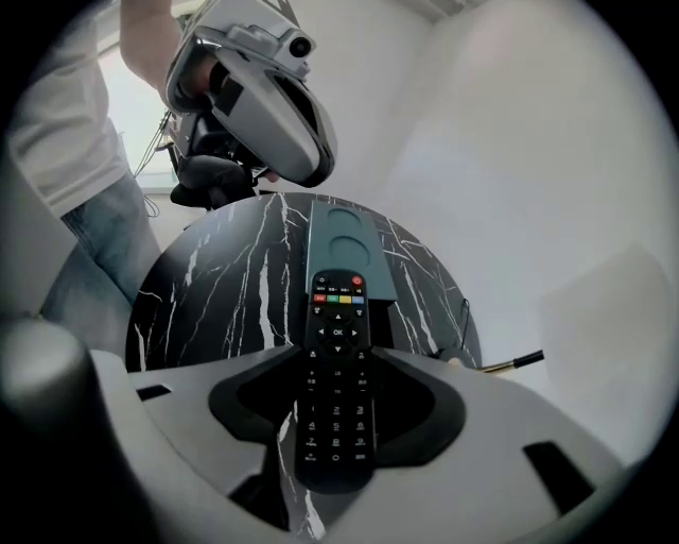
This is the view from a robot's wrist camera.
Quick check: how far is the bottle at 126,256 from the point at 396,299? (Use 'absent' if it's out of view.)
absent

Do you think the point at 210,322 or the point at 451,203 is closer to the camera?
The point at 210,322 is nearer the lens.

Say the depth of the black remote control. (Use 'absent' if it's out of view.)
108 mm or so.

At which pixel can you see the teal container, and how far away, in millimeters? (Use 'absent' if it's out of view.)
347,248, 289 mm

